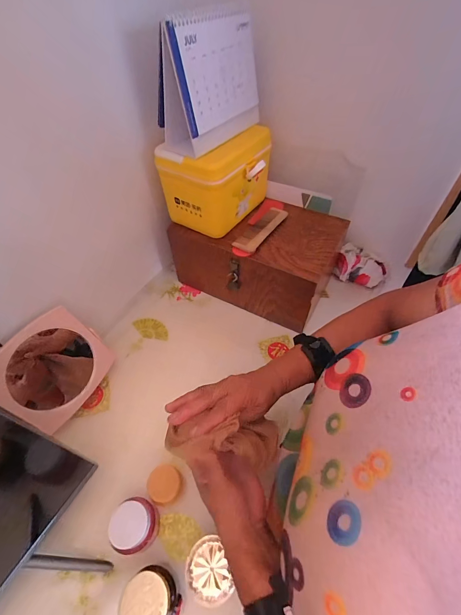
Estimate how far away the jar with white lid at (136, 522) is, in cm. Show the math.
Opposite edges: (133, 497), (133, 554)
Actual span: about 8.4 cm
Apparent span = 554 - 497 = 57 px
Focal length: about 290 px
Depth = focal length * actual span / apparent span = 290 * 8.4 / 57 = 42.7 cm
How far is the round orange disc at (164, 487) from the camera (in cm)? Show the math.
Opposite edges: (164, 463), (164, 505)
Actual span: about 6.7 cm
Apparent span = 505 - 463 = 42 px
Depth = focal length * actual span / apparent span = 290 * 6.7 / 42 = 46.3 cm
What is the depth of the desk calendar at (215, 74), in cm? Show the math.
Opposite edges: (198, 11), (198, 157)
Actual span: about 25.4 cm
Apparent span = 157 - 11 = 146 px
Depth = focal length * actual span / apparent span = 290 * 25.4 / 146 = 50.5 cm
